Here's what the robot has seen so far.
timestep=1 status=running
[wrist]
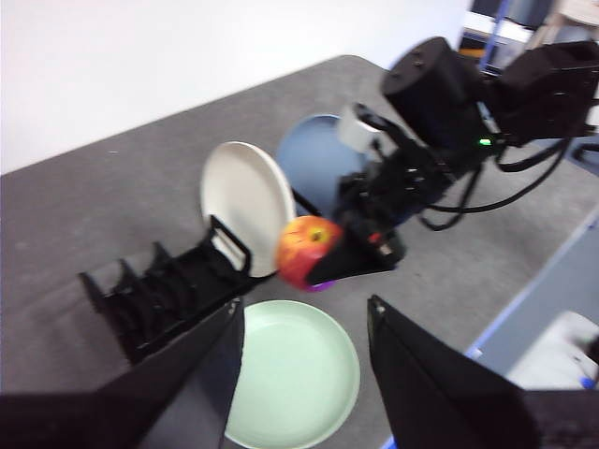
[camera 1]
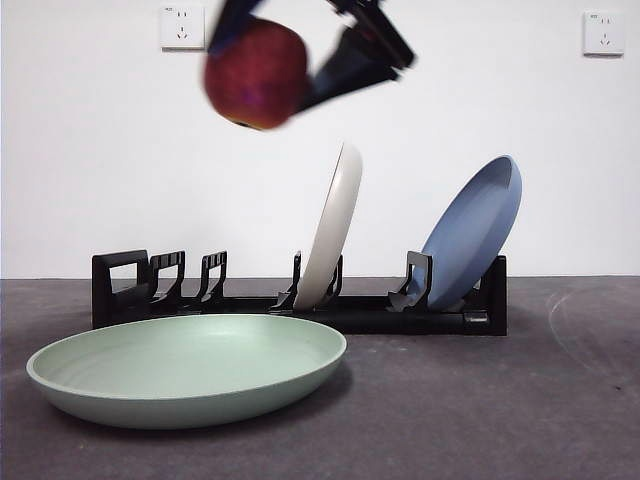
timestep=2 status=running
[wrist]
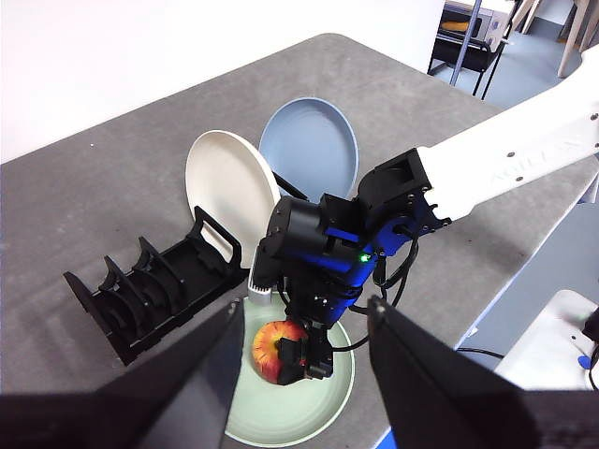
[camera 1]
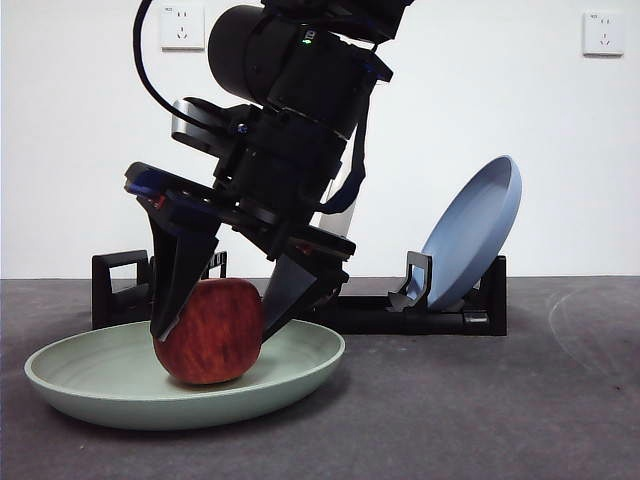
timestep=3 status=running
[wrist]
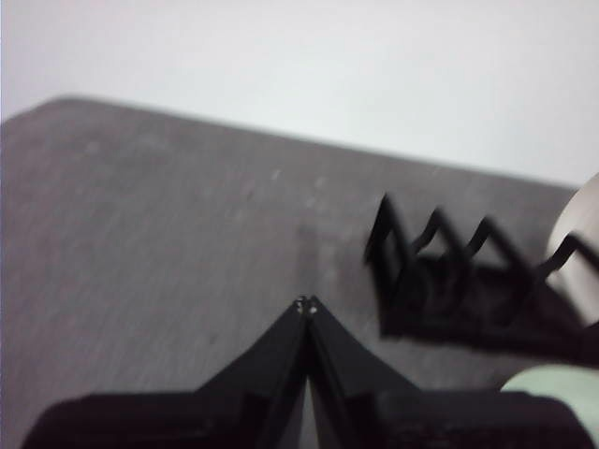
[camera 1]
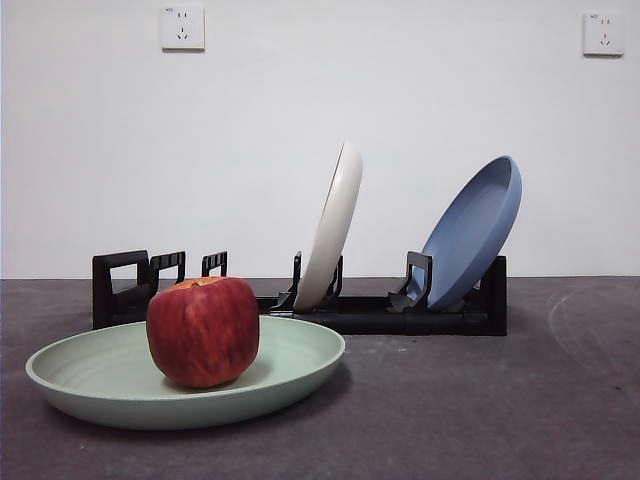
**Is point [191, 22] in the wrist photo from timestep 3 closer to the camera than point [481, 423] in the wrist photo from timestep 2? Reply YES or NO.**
NO

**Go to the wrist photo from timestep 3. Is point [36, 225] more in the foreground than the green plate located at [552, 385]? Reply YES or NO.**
NO

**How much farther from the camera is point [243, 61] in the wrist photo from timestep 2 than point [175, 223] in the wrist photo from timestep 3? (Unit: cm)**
61.4 cm

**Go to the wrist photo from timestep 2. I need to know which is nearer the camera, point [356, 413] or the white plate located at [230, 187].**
point [356, 413]

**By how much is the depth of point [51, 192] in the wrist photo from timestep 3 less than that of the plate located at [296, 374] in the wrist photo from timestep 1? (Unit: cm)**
12.0 cm

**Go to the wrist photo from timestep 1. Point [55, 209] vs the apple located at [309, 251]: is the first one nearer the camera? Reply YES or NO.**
NO

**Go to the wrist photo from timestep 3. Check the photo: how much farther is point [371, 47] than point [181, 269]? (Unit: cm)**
about 32.5 cm

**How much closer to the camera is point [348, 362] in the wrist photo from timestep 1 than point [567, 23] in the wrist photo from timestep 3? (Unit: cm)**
12.6 cm

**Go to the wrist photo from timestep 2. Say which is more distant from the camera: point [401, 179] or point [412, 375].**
point [401, 179]

